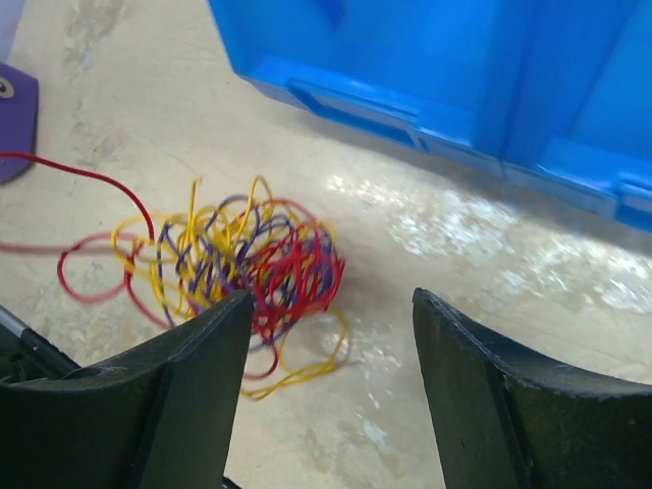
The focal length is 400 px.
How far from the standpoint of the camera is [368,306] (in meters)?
0.227

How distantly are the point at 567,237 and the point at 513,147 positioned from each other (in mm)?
68

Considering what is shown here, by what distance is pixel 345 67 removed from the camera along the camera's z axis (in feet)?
0.826

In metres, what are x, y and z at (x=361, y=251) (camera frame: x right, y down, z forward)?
(0.016, 0.000, 0.233)

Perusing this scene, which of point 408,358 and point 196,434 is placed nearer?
point 196,434

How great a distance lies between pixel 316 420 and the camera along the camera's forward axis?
232 millimetres

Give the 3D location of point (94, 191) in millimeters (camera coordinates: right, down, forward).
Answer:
(-212, -53, 351)

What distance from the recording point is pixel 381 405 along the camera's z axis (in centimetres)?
21.7

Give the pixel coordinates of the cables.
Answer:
(245, 260)

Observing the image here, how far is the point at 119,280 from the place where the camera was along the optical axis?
0.321 m

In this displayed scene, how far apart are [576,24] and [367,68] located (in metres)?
0.152

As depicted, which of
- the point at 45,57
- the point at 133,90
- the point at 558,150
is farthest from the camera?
the point at 45,57

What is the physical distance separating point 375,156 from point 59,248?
1.007ft

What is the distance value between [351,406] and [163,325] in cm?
15.7

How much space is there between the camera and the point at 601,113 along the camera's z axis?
0.185 meters

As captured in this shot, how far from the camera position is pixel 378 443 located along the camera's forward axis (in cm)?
21.5

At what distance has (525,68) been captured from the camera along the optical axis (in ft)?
0.406

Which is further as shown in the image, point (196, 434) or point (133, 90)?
point (133, 90)
